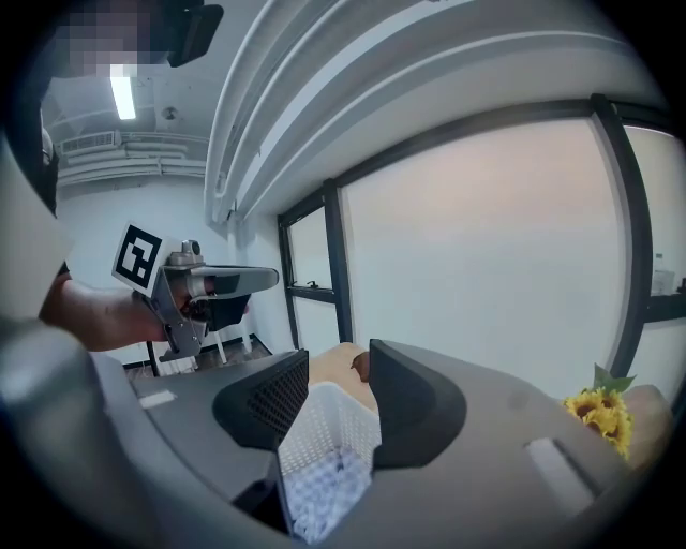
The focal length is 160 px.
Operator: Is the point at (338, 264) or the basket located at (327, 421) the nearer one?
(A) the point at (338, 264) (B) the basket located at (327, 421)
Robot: (B) the basket located at (327, 421)
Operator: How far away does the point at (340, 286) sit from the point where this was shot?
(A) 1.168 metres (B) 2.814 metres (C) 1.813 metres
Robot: (A) 1.168 metres
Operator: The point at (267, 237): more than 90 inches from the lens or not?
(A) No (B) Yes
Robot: (A) No
